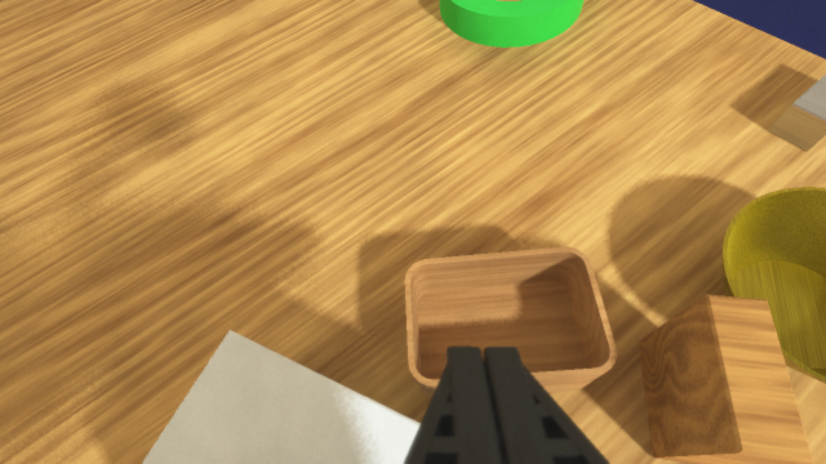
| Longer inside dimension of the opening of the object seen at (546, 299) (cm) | 8 |
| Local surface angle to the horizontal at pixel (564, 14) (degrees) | 90 |
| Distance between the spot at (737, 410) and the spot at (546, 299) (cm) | 9 |
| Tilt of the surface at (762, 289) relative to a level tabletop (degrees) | 0 |
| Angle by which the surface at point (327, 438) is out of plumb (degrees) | 90 |
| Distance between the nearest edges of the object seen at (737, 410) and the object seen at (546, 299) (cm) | 2 |
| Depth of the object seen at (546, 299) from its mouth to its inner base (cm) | 3 |
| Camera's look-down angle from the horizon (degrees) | 60 |
